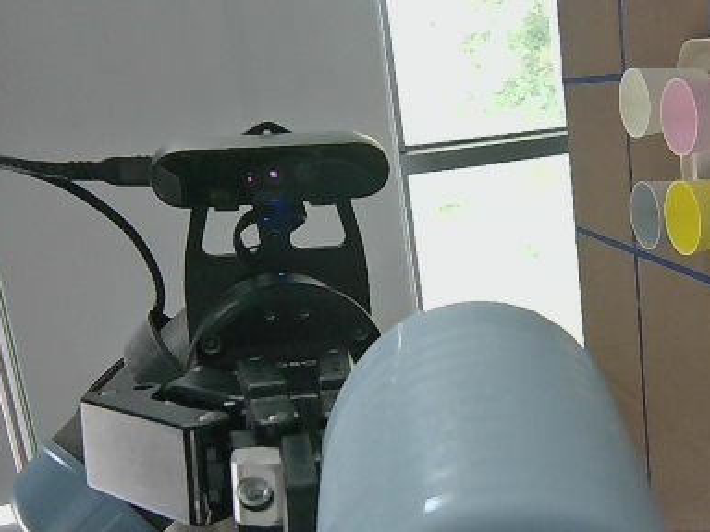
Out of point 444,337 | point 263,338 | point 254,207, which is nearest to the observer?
point 444,337

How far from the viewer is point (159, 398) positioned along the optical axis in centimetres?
27.0

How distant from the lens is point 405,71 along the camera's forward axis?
8.734 ft

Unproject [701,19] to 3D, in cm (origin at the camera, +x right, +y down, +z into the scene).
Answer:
(37.8, -27.0, 90.1)

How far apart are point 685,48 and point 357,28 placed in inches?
63.34

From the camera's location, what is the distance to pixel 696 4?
0.91 m

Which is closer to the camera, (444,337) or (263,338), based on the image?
(444,337)

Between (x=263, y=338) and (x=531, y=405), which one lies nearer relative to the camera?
(x=531, y=405)

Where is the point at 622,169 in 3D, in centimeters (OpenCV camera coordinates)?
(37.5, -13.7, 117.1)

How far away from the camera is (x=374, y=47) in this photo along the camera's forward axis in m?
2.46

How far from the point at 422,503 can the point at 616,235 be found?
1.18 meters

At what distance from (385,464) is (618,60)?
1104mm

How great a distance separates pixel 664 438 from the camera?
117.6 cm

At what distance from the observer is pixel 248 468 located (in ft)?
0.75

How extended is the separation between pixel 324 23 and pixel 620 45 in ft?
4.70

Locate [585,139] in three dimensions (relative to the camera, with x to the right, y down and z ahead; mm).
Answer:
(356, -196, 1295)

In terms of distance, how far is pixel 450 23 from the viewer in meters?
2.63

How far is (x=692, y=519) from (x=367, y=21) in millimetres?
1732

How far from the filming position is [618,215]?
47.73 inches

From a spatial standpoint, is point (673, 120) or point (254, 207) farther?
point (673, 120)

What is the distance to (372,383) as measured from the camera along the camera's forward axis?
16.2 cm

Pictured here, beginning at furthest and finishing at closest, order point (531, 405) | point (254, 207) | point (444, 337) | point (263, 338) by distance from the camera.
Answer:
point (254, 207) → point (263, 338) → point (444, 337) → point (531, 405)

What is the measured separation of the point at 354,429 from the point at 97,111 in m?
2.41
